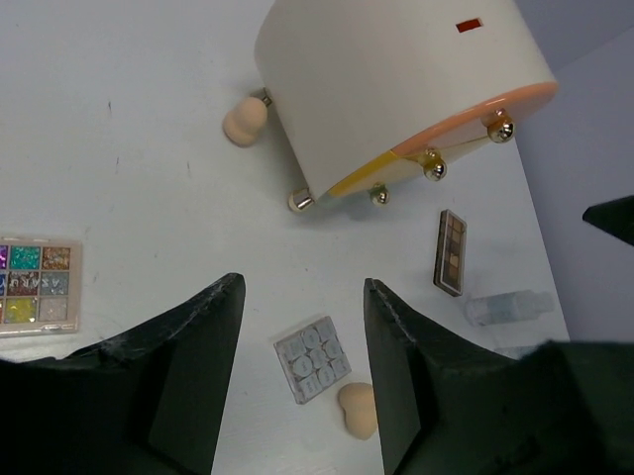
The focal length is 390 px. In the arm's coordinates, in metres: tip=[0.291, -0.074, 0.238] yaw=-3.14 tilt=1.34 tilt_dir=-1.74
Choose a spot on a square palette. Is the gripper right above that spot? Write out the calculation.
Square palette: at (41, 269)
Where the gripper would land: (152, 346)
Gap right in the image ~ -0.089 m
Gap up in the image ~ 0.047 m
Image right, in the arm's axes = (cos(yaw), sin(yaw)) = (cos(-3.14), sin(-3.14)) = (-1.000, -0.002)
Image up, in the arm's axes = (-sin(yaw), cos(yaw)) = (0.002, -1.000)
Move = gap right * image right + gap up * image up = -0.089 * (-1.000, -0.002) + 0.047 * (0.002, -1.000) = (0.089, -0.047) m
Goal = tip + move = (0.291, -0.074) + (0.089, -0.047) = (0.380, -0.121) m
Length of the move = sqrt(0.089**2 + (-0.047)**2) = 0.101 m
Lined up (within 0.02 m)? 0.101 >= 0.02, so no
